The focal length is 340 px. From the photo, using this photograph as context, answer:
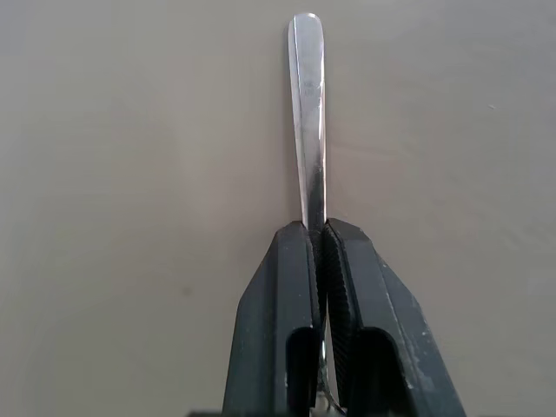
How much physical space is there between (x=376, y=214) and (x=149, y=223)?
72 mm

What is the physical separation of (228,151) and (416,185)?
5.9 centimetres

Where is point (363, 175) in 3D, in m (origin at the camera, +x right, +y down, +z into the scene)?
(0.025, -0.010, 0.102)

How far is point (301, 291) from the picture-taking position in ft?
0.220

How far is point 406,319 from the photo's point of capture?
62mm

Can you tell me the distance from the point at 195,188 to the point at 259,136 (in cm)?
2.6

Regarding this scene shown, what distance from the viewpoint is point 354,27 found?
10.5 centimetres

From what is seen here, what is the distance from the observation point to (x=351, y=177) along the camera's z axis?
10.2cm

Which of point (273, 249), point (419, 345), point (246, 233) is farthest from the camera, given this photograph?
point (246, 233)

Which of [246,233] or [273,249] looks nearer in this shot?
[273,249]

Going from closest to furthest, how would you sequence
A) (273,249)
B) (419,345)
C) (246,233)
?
(419,345)
(273,249)
(246,233)

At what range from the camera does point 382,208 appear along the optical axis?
102 millimetres

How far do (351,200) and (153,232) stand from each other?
64mm

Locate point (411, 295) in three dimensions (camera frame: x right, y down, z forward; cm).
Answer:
(2.6, 1.7, 6.7)

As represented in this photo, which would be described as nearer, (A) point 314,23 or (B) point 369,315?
(B) point 369,315

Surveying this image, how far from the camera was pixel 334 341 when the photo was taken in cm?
7.3

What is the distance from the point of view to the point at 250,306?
0.218 feet

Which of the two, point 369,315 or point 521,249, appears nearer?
point 369,315

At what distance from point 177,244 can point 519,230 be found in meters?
0.103

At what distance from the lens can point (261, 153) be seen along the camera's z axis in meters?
0.106

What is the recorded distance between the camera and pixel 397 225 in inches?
3.98

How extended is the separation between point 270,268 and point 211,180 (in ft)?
0.153

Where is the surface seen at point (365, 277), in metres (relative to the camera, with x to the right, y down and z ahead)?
(0.017, 0.014, 0.068)
